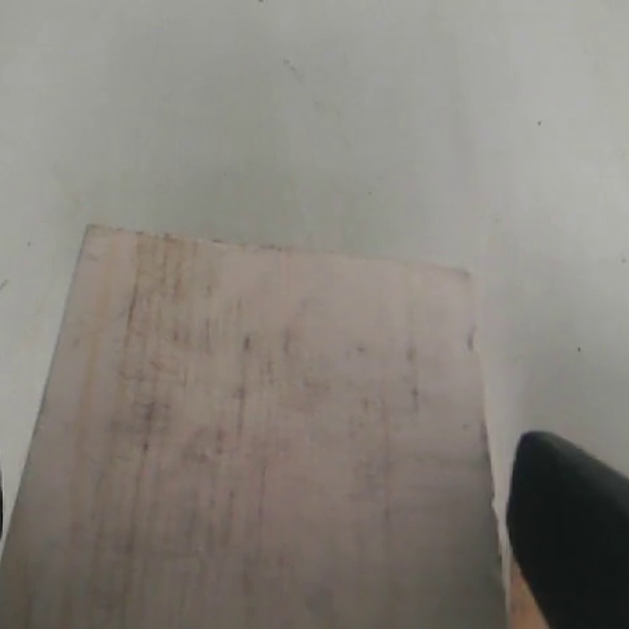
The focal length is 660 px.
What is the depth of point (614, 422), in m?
0.209
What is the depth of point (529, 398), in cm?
21.1
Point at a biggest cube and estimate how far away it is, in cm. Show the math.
Location: (271, 362)
Opposite edges: (34, 434), (485, 434)
Apparent span = 485 - 34 = 451 px
Real span ≈ 7.9 cm
Distance from the camera = focal length * real span / apparent span = 660 * 7.9 / 451 = 11.6 cm
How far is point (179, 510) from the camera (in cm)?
10.7
